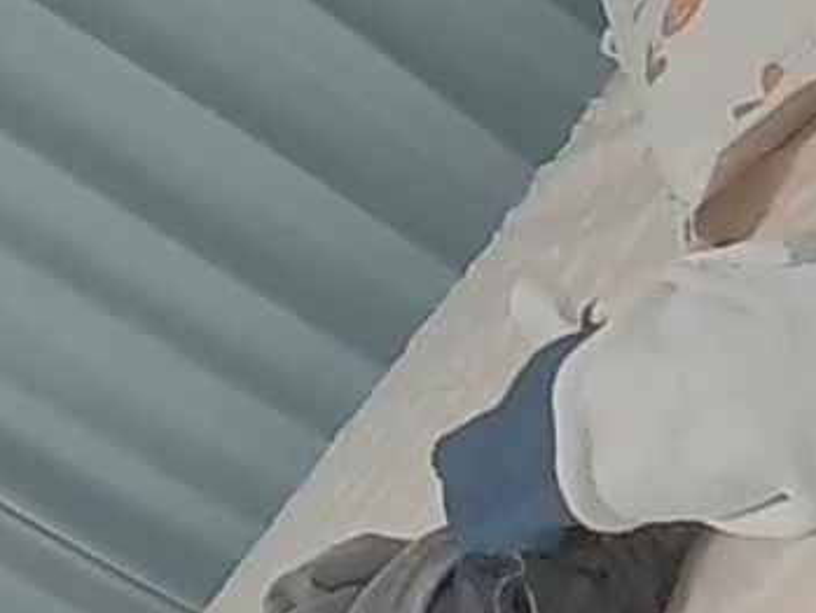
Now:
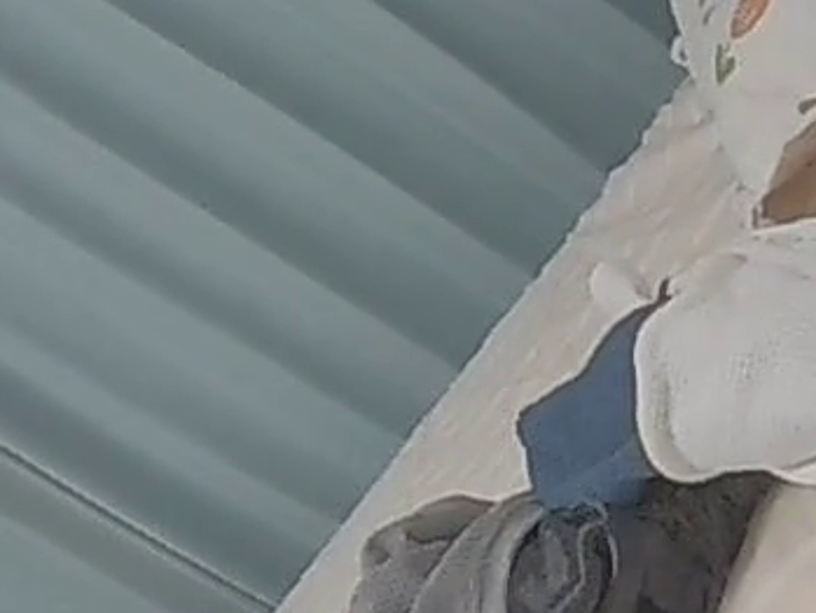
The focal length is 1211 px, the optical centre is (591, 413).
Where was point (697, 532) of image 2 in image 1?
[625, 582]
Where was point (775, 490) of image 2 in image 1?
[708, 540]
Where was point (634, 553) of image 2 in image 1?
[556, 605]
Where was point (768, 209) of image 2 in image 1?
[700, 224]
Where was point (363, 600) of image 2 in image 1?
out of view
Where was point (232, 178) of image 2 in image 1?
[149, 174]
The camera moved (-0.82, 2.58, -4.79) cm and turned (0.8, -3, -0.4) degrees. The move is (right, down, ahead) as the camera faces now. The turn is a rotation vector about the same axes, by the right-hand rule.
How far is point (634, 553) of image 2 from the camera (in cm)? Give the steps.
Match in image 1: (556, 605)
Lens distortion: small
Without the rotation = (556, 605) rotated by (-0.8, 3, 0.4) degrees = (618, 622)
Parallax in y = 622 - 553 = 69 px
Pixels from centre = 622 - 413 = 209 px
Depth = (focal length * move down - pixels from centre * move ahead) / parallax = (1211 * 2.58 - 209 * (-4.79)) / 69 = (3124.38 - (-1001.11)) / 69 = 4125.49 / 69 = 59.8 cm
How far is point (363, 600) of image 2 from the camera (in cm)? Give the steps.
Match in image 1: out of view, so can't triangulate
Depth by eye: about 63.0 cm
